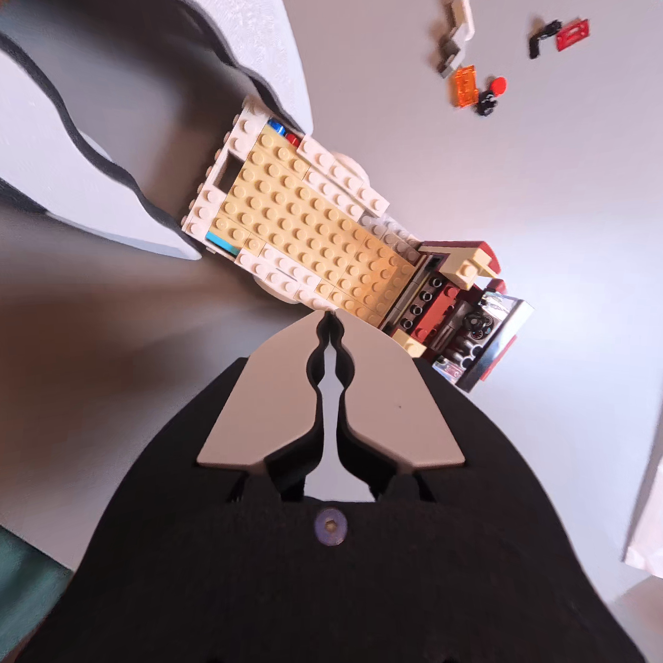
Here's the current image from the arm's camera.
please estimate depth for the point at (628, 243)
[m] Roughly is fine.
0.20 m
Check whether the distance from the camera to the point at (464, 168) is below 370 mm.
Yep
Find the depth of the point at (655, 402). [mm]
259 mm
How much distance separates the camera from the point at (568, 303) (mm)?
204 mm
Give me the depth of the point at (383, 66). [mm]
137 mm
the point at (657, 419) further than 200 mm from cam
Yep
